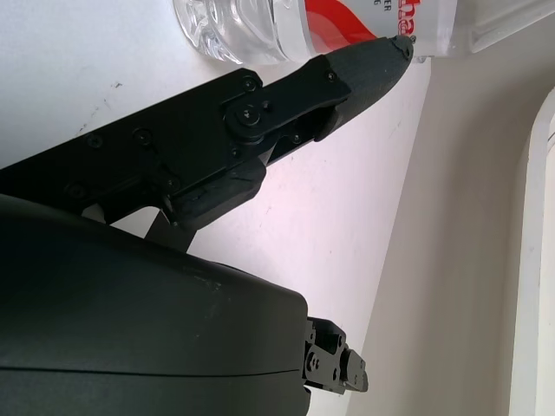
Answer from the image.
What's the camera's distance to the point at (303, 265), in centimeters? roughly 32.7 cm
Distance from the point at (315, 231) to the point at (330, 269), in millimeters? roughly 76 mm
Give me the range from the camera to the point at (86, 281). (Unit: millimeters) roughly 54 mm
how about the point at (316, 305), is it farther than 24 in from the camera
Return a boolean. false
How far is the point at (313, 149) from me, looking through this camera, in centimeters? roughly 31.5 cm
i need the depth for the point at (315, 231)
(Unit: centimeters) roughly 34.2 cm
